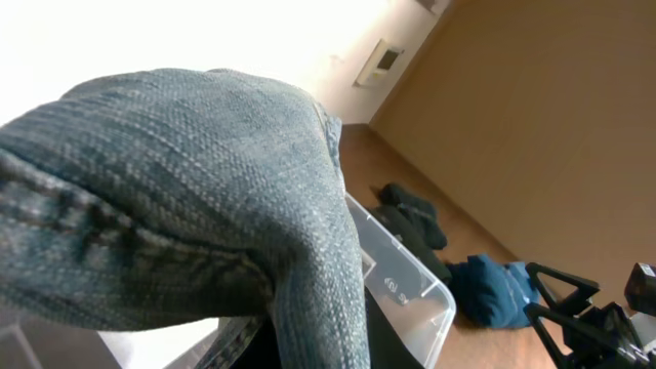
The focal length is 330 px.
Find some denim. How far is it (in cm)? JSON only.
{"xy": [176, 221], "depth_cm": 6.4}
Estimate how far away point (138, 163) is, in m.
0.062
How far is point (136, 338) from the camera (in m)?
0.300
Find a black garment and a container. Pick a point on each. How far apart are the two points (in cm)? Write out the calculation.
Black garment: at (415, 208), depth ≈ 71.3 cm
Container: at (415, 301), depth ≈ 38.4 cm
Gap across the image ≈ 12.0 cm
Depth gap = 71.3 - 38.4 = 32.9 cm
Total distance = √(gap across the image² + depth gap²) = √(12.0² + 32.9²) = 35.0 cm
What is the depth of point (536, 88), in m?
0.825
